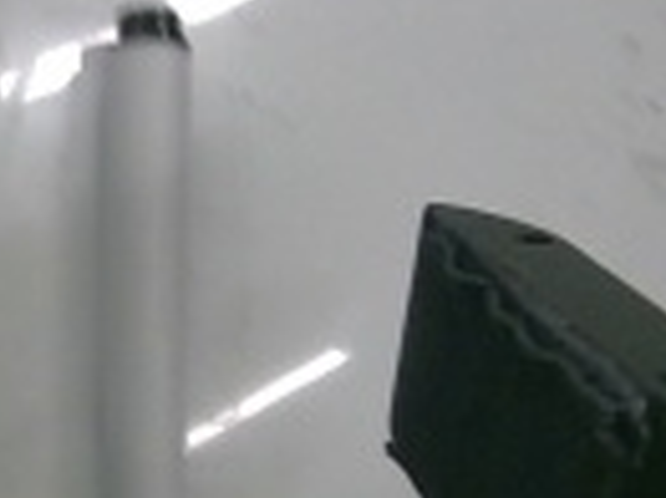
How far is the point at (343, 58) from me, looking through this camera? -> around 16.5 centimetres
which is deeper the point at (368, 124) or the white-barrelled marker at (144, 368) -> the point at (368, 124)
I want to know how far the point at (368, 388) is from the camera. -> around 16.1 centimetres
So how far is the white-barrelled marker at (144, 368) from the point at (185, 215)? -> around 2.1 centimetres
